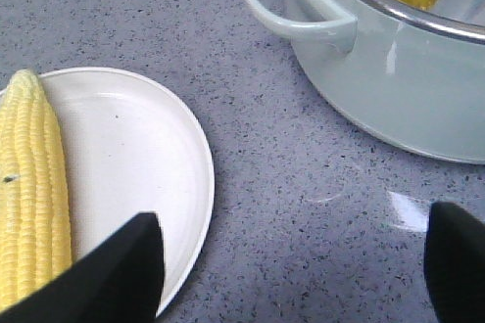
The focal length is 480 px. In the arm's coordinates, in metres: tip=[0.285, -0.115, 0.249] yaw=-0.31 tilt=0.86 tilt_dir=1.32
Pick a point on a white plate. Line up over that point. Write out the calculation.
White plate: pixel (138, 159)
Spot straight below the gripper: (307, 314)
Offset right in the image ≈ -0.113 m
Offset up in the image ≈ 0.098 m
Image right, in the arm's axes = (cos(yaw), sin(yaw)) = (cos(-0.31), sin(-0.31)) = (0.952, -0.305)
Image up, in the arm's axes = (-sin(yaw), cos(yaw)) = (0.305, 0.952)
Move = offset right × image right + offset up × image up = -0.113 × (0.952, -0.305) + 0.098 × (0.305, 0.952) = (-0.078, 0.128) m
Target = tip + move = (0.285, -0.115) + (-0.078, 0.128) = (0.207, 0.013) m
Distance to move = √((-0.078)² + 0.128²) = 0.150 m
Lined up before the move (within 0.02 m)? 0.150 ≥ 0.02, so no
